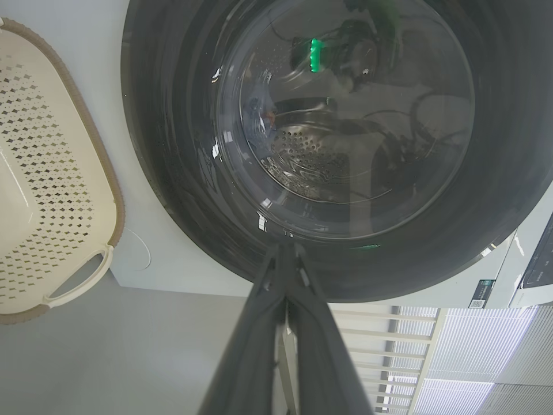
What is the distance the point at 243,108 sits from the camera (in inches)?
13.63

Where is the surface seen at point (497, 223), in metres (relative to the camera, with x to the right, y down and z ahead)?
(0.248, 0.019, 0.296)

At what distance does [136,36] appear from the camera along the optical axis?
0.283 meters

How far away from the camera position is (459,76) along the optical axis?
269mm

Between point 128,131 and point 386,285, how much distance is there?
0.405m

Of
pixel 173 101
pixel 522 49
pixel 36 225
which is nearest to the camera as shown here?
pixel 522 49

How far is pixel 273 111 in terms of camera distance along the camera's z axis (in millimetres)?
344

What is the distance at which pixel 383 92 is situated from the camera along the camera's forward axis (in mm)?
305

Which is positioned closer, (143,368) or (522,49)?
(522,49)

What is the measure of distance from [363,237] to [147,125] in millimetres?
301

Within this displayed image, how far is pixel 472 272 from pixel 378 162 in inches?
8.70

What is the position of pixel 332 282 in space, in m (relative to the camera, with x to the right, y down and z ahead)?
(0.080, 0.107, 0.401)

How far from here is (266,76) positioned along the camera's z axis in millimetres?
325

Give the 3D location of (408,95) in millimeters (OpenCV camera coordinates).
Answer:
(146, -123, 297)

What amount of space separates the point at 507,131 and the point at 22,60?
525mm

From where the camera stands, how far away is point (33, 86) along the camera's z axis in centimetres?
34.6

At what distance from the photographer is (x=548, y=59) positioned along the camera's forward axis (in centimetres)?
21.8

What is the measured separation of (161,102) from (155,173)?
3.37 inches

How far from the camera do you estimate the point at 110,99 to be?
35.9 cm

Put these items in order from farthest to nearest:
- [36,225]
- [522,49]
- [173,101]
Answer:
[36,225] > [173,101] > [522,49]

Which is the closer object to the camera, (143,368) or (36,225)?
(36,225)

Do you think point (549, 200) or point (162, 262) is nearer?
point (549, 200)
